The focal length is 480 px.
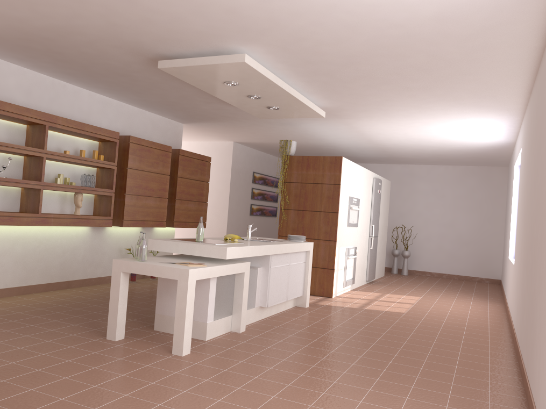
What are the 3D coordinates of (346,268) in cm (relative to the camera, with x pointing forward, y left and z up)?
(720, -111, -97)

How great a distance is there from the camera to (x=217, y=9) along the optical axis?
334cm

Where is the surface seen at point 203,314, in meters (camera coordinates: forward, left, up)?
(4.03, 0.59, -0.93)

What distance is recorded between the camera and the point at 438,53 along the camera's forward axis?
12.6 ft

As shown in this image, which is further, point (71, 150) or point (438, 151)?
point (438, 151)

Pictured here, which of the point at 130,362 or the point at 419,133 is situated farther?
the point at 419,133

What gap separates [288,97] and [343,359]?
2.73 meters

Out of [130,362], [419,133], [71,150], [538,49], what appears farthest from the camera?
[419,133]

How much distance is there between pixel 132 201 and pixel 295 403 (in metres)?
4.24

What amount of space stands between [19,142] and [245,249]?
2.82m

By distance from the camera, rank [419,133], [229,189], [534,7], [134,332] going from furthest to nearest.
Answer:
[229,189] → [419,133] → [134,332] → [534,7]

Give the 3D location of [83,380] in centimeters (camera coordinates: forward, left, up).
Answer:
(291, 115, -108)

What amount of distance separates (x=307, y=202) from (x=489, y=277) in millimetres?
5470

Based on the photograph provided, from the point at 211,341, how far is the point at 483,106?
12.8ft

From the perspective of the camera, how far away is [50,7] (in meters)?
3.52

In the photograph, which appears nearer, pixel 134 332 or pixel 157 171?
pixel 134 332

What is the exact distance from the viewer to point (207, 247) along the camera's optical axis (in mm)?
4048

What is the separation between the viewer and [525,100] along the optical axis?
5.01 metres

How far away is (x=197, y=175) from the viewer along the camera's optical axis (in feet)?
25.2

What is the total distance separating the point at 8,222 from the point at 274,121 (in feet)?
12.5

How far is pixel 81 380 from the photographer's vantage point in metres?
2.91

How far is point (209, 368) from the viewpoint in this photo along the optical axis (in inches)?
130

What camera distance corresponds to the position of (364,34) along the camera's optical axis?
357 centimetres
